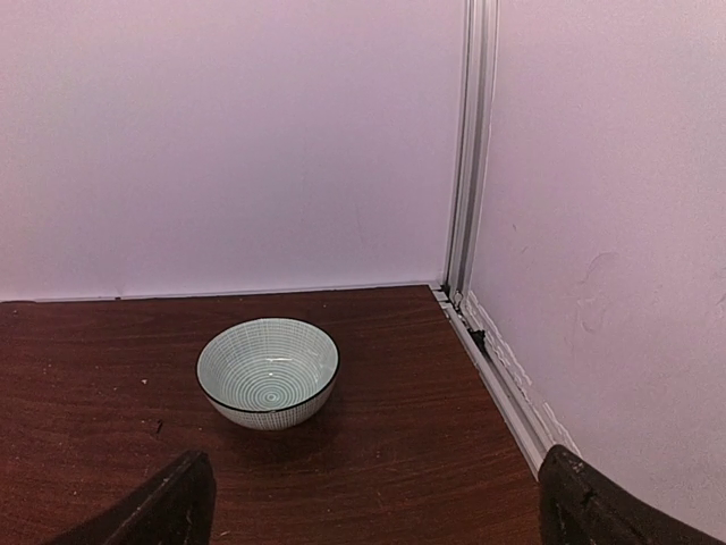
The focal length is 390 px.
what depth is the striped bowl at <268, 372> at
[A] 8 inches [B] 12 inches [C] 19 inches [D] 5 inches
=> B
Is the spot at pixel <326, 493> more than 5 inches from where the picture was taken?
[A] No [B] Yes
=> B
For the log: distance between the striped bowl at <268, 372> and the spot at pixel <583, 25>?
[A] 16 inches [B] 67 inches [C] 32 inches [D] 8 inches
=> A
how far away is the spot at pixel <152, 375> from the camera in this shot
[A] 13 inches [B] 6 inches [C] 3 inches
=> A
